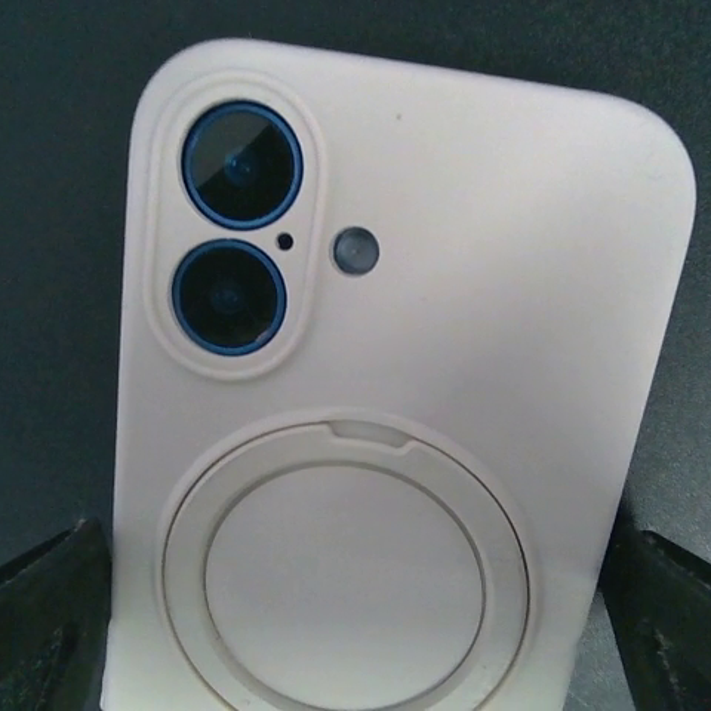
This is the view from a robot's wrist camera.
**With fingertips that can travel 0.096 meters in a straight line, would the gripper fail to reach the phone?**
No

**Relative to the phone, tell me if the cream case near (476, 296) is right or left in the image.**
Right

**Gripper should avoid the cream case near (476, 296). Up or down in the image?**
Down

